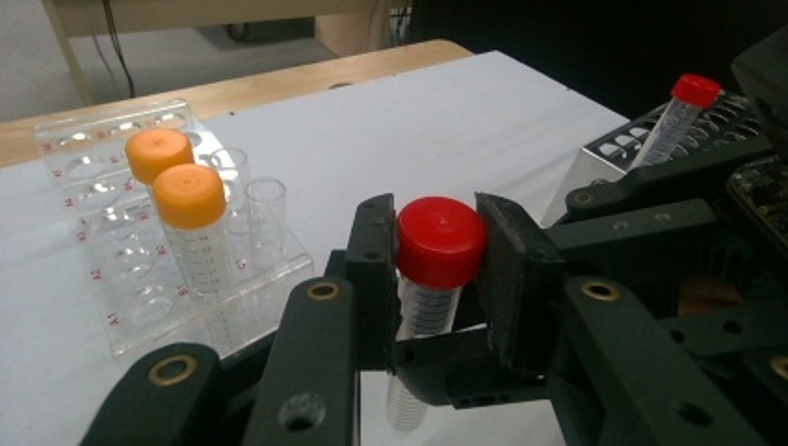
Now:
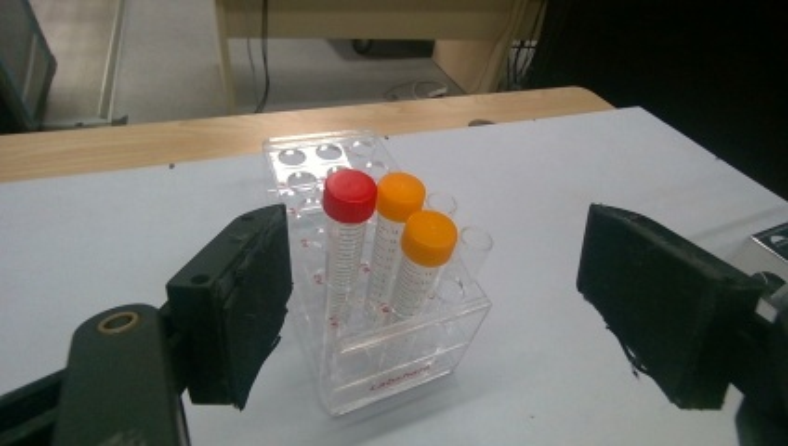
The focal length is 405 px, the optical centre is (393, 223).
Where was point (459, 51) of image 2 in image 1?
[340, 26]
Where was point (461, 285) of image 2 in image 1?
[281, 246]
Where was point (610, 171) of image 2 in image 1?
[471, 114]
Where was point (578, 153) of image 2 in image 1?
[440, 101]
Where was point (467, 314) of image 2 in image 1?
[287, 277]
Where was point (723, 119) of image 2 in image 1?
[582, 58]
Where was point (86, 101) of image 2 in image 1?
out of view
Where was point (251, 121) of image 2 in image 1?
[68, 118]
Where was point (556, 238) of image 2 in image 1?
[420, 187]
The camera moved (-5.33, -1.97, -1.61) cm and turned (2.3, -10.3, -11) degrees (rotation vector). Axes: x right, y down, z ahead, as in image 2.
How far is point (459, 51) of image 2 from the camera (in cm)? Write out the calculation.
In image 1: (340, 26)
Lens distortion: small
Without the rotation = (340, 26) rotated by (-2.3, 10.3, 11) degrees = (449, 46)
Parallax in x = 449 − 459 = -10 px
Pixels from centre = 449 − 393 = 56 px
Depth = (focal length × move right − pixels from centre × move ahead) ÷ parallax = (405 × (-5.33) − 56 × (-1.61)) ÷ (-10) = (-2158.65 − (-90.16)) ÷ (-10) = -2068.49 ÷ (-10) = 206.8 cm
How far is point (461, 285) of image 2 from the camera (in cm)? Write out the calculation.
In image 1: (281, 246)
Lens distortion: small
Without the rotation = (281, 246) rotated by (-2.3, 10.3, 11) degrees = (352, 247)
Parallax in x = 352 − 461 = -109 px
Pixels from centre = 352 − 393 = -41 px
Depth = (focal length × move right − pixels from centre × move ahead) ÷ parallax = (405 × (-5.33) − (-41) × (-1.61)) ÷ (-109) = (-2158.65 − 66.01) ÷ (-109) = -2224.66 ÷ (-109) = 20.4 cm
